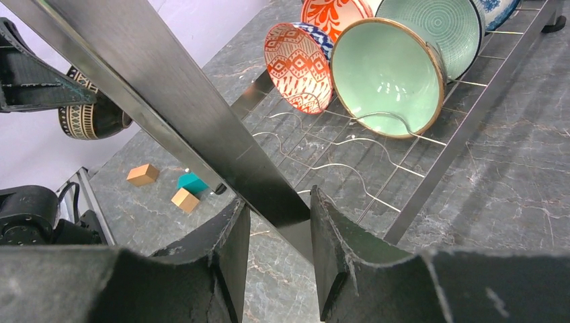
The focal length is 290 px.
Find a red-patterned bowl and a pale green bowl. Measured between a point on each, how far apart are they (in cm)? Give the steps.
Red-patterned bowl: at (296, 58), depth ~ 37.6 cm
Pale green bowl: at (386, 63), depth ~ 27.6 cm
Offset across the image ~ 9.1 cm
Depth offset = 37.6 - 27.6 = 10.0 cm
Total distance = sqrt(offset across the image**2 + depth offset**2) = sqrt(9.1**2 + 10.0**2) = 13.5 cm
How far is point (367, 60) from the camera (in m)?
0.284
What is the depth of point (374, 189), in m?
0.317
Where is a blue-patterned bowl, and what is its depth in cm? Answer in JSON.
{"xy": [323, 40], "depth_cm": 31.8}
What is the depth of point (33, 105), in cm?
31.2
